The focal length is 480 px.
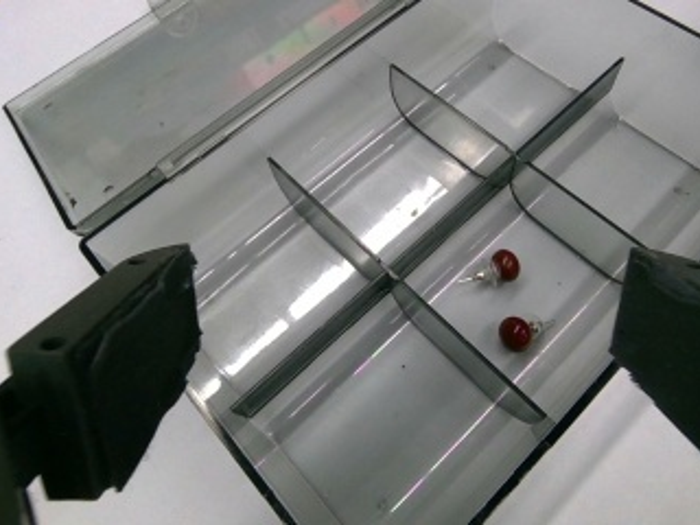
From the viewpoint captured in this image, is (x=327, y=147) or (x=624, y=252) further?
(x=327, y=147)

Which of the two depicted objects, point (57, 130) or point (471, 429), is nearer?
point (471, 429)

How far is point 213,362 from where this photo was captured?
16.4 cm

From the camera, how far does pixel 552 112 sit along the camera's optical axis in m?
0.192

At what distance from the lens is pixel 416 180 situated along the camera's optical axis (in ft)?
0.605

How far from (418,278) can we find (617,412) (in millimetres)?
76

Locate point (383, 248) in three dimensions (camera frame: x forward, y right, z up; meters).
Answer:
(0.174, 0.013, 0.005)

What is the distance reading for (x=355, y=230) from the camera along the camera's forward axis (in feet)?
0.584

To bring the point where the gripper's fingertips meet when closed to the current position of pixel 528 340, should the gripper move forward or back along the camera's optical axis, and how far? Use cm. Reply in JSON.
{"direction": "forward", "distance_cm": 3.7}

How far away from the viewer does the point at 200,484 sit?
149 mm

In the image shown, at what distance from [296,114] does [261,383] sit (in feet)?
0.299

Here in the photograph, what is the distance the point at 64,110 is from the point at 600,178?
0.231 meters

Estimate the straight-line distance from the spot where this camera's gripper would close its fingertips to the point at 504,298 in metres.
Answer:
0.064

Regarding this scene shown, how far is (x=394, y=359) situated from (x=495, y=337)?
3.4cm

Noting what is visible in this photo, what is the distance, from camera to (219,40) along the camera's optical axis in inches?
9.02

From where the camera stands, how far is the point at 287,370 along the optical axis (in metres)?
0.143

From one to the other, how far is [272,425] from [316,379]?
0.020 metres

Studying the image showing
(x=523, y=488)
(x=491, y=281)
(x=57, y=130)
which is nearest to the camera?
(x=523, y=488)

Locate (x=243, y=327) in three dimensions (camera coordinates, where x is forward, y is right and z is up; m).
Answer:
(0.168, -0.037, -0.022)

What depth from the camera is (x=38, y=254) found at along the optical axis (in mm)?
190

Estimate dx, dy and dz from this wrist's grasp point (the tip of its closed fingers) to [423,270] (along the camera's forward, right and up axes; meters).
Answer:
(0.057, 0.011, -0.001)

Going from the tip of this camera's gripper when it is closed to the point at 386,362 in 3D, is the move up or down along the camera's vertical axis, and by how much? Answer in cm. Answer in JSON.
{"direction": "down", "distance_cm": 3.1}

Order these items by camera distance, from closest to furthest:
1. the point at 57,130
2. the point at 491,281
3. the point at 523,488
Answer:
the point at 523,488 → the point at 491,281 → the point at 57,130

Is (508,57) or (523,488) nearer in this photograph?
(523,488)

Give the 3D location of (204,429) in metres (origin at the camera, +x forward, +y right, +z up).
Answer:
(0.156, -0.047, -0.054)

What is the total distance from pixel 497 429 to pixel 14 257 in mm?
191

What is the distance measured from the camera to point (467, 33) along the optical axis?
0.673 ft
